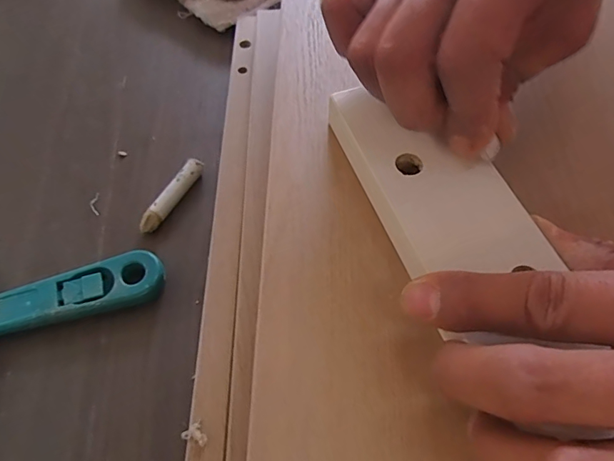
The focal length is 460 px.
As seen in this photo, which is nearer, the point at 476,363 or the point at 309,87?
the point at 476,363

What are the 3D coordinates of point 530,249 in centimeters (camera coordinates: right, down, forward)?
(8.5, 0.7, 17.6)

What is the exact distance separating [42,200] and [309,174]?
8.48 inches

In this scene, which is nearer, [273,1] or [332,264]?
[332,264]

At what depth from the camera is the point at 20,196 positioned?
32.1 centimetres

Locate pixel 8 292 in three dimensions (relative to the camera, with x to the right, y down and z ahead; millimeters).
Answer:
(-179, 37, 269)

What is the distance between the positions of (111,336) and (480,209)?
216 millimetres

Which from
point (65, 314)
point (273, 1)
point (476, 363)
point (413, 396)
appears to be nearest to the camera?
point (476, 363)

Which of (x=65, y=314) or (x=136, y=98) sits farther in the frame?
(x=136, y=98)

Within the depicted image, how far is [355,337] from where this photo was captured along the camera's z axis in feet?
0.584

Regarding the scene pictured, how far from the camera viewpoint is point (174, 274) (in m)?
0.287

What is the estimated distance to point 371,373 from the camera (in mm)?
171

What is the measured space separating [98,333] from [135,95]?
7.78 inches

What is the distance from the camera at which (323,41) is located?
268 mm

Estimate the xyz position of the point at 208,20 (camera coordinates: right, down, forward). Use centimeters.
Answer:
(-8.7, -18.6, 40.1)

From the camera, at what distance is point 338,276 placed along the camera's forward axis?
7.53 inches

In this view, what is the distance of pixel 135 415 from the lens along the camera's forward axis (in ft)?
0.807

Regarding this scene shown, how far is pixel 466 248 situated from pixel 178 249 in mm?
186

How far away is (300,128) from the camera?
23.3 cm

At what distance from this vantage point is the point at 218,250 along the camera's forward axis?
0.277 meters

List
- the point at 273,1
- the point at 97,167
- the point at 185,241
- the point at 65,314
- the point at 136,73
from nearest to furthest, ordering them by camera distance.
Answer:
the point at 65,314 < the point at 185,241 < the point at 97,167 < the point at 136,73 < the point at 273,1

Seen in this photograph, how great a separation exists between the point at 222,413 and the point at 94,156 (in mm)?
218

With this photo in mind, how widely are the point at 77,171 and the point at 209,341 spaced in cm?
17.6
